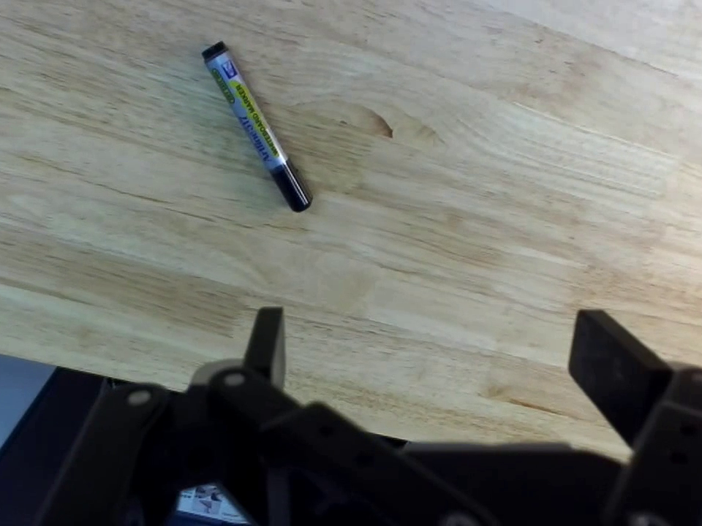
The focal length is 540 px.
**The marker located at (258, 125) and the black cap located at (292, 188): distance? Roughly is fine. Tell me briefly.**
About 51 millimetres.

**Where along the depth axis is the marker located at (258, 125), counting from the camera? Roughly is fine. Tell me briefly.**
Looks like 368 millimetres.

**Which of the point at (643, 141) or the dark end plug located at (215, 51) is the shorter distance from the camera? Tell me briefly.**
The dark end plug located at (215, 51), I think.

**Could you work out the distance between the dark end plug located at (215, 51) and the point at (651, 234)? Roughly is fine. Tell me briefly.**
Around 367 millimetres.

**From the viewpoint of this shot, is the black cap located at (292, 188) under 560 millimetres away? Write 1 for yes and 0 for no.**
1

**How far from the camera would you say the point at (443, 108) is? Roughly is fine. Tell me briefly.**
391 millimetres or so.

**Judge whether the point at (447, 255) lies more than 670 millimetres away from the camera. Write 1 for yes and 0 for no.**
0

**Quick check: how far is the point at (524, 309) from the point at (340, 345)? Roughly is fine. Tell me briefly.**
About 163 millimetres.

